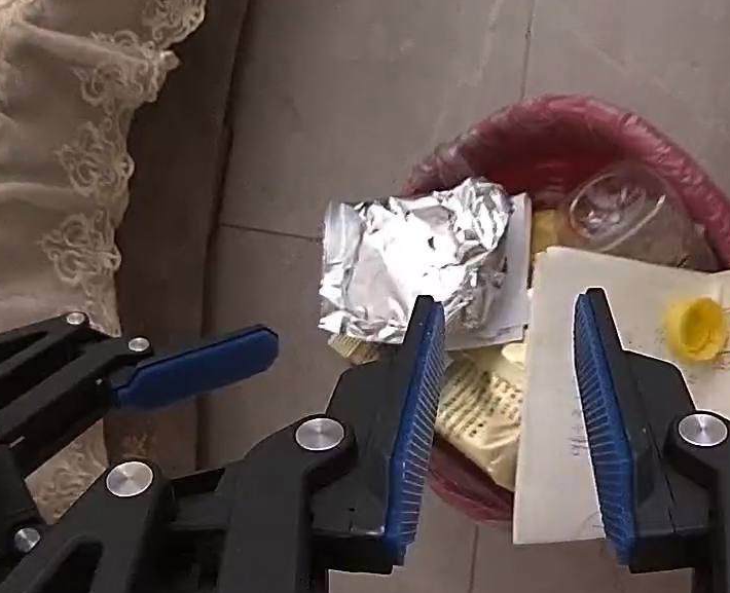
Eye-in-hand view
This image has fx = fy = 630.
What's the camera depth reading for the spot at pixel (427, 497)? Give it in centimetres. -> 61.8
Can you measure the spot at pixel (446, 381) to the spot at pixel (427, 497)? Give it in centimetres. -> 33.4
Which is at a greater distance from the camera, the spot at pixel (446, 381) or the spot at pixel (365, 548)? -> spot at pixel (446, 381)
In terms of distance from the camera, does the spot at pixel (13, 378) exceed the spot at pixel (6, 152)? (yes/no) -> No
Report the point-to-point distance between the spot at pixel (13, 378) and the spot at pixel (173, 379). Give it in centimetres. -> 5.2
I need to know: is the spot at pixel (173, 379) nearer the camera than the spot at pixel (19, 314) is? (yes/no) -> Yes
